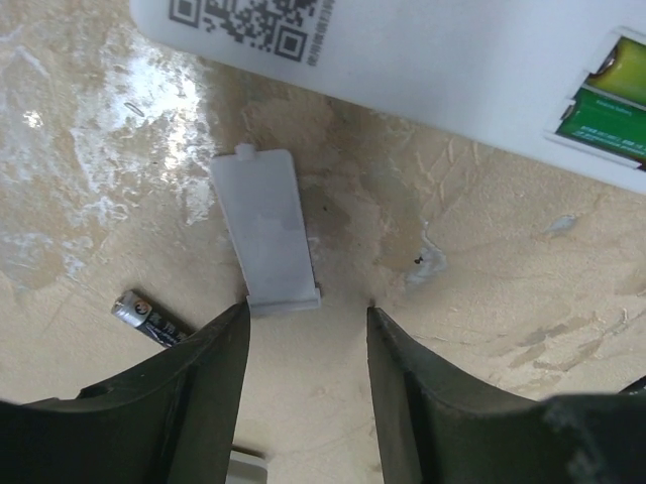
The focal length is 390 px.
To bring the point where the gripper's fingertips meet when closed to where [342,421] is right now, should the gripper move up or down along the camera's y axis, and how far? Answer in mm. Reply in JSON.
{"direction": "down", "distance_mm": 68}

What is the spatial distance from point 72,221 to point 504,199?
0.135 m

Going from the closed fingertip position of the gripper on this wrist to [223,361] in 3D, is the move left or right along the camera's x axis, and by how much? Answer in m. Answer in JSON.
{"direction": "left", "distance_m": 0.020}

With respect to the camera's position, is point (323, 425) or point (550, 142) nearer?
point (550, 142)

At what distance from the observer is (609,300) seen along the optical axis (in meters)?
0.154

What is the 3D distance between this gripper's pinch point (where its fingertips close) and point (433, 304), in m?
0.048

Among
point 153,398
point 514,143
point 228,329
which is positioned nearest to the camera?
point 153,398

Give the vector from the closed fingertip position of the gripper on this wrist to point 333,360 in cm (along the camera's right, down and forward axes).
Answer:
(1.0, 2.6, 2.3)

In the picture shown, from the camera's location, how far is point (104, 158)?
10.9 centimetres

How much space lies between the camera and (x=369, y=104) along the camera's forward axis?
82 millimetres

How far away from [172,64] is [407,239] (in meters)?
0.085

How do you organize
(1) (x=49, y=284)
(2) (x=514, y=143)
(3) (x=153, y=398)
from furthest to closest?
(1) (x=49, y=284), (2) (x=514, y=143), (3) (x=153, y=398)

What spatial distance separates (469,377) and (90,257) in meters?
0.122

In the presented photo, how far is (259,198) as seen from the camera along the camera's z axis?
119 millimetres

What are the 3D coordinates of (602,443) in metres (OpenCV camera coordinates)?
(0.021, 0.016, 0.031)

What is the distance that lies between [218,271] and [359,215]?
0.174 ft

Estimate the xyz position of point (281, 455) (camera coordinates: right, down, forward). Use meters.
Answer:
(-0.028, 0.121, 0.225)

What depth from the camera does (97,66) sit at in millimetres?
94

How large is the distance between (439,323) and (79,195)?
0.134 m

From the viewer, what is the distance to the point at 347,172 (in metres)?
0.115

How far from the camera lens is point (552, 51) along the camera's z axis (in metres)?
0.077

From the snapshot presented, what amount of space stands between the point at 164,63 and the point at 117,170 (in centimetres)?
3.5

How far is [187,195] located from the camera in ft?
0.385

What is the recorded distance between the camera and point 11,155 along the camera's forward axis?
4.23 inches

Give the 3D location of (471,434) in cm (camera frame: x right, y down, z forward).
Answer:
(1.7, 2.3, 4.7)

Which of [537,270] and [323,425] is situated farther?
[323,425]
